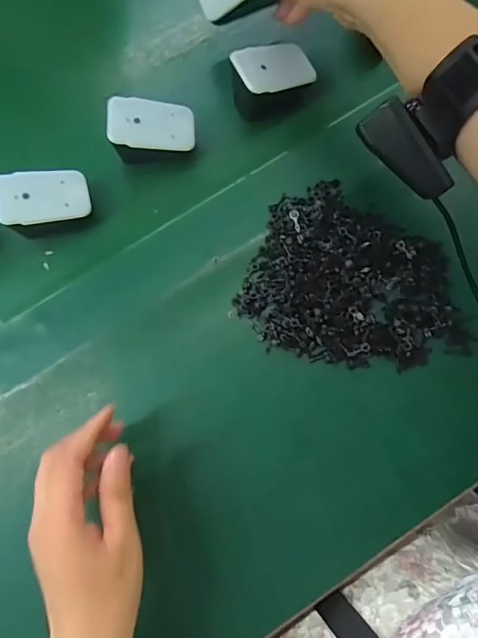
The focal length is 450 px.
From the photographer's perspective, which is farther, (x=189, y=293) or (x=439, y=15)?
(x=189, y=293)

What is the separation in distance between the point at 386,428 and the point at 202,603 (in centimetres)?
18.4

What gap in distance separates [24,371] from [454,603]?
0.319 m

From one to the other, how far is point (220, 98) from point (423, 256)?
0.220m

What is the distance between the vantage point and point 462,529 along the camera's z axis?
38.6 centimetres

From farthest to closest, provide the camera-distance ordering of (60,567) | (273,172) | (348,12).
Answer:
(273,172) → (348,12) → (60,567)

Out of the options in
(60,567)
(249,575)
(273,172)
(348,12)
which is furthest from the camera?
(273,172)

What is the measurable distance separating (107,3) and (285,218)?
22.77 inches

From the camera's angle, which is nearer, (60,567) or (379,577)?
(60,567)

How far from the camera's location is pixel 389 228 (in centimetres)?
36.4

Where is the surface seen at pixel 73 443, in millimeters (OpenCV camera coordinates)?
(-101, 76, 272)

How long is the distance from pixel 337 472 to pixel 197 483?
10.7 cm

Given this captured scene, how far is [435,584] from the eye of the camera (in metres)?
0.330

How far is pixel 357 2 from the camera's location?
0.919 ft

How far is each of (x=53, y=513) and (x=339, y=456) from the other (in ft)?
0.666

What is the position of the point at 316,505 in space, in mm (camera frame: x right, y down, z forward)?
(59, 141, 339)

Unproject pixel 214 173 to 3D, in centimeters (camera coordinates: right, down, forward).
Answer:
(-2.2, -12.8, 39.2)

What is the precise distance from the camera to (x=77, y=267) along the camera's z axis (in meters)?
0.375

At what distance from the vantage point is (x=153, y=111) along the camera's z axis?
36.3cm

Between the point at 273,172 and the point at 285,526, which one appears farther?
the point at 273,172

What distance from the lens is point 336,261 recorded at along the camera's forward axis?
35.8cm

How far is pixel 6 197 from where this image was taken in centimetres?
34.1

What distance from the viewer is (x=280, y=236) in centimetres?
36.0
